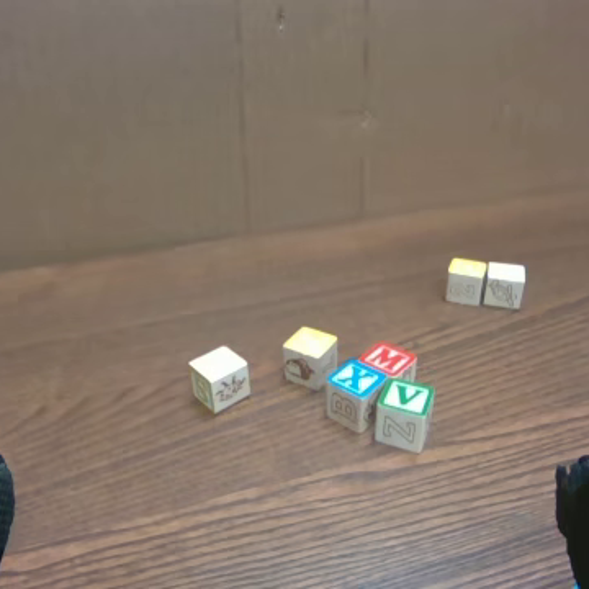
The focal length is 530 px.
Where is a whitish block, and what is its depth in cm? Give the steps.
Pixel: (220, 367)
Edges: (194, 392), (248, 365)
Size in pixels = sqrt((248 - 194)^2 + (392 - 365)^2) = 60 px
Physical size ≈ 4.3 cm
Depth = focal length * physical size / size in pixels = 530 * 4.3 / 60 = 38.0 cm
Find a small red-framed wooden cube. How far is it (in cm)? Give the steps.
Pixel: (386, 357)
Edges: (366, 351), (416, 371)
Size in pixels = sqrt((416 - 366)^2 + (371 - 351)^2) = 54 px
Physical size ≈ 3.6 cm
Depth = focal length * physical size / size in pixels = 530 * 3.6 / 54 = 35.3 cm
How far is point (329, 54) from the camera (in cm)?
58.2
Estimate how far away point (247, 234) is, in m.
0.65
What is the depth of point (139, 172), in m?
0.58
